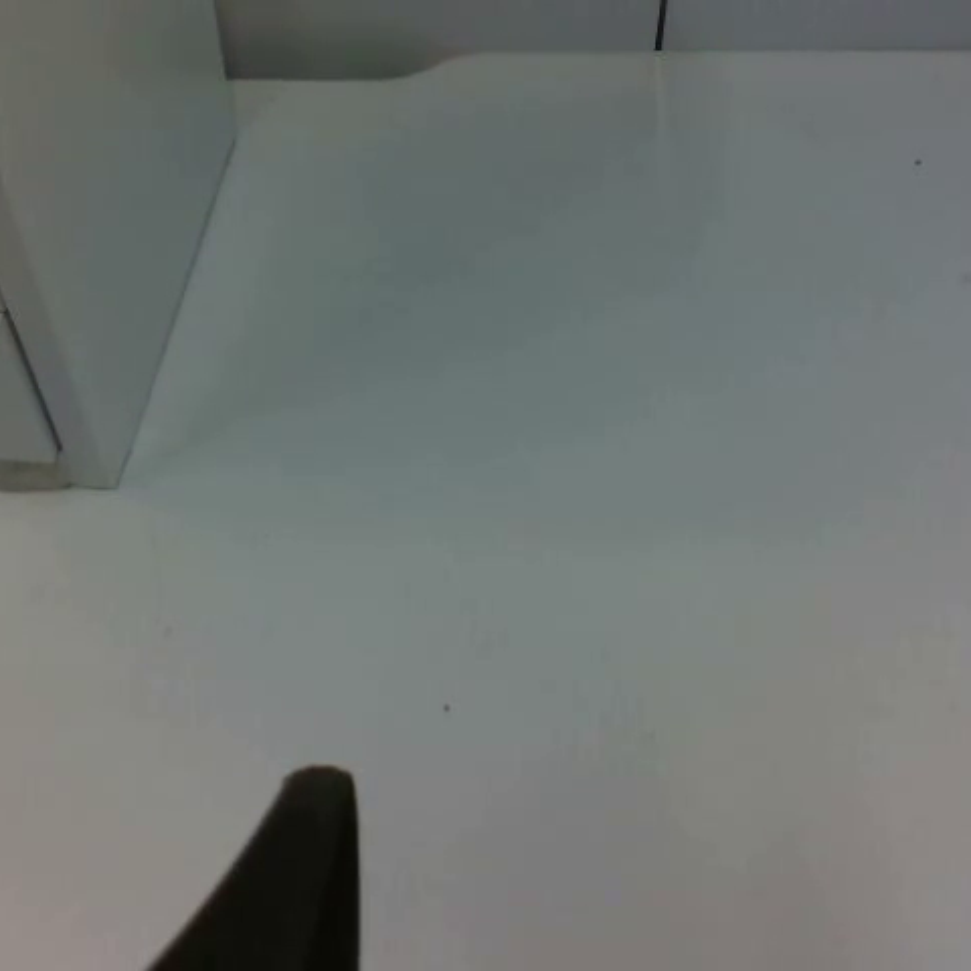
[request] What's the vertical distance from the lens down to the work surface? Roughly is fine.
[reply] 15 inches
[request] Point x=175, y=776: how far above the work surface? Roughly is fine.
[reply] 0 inches
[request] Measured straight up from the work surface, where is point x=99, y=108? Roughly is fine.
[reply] 5 inches
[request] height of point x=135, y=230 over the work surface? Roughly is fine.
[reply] 3 inches
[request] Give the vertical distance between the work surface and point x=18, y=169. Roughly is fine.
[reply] 6 inches
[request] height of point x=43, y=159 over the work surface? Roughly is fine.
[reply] 6 inches
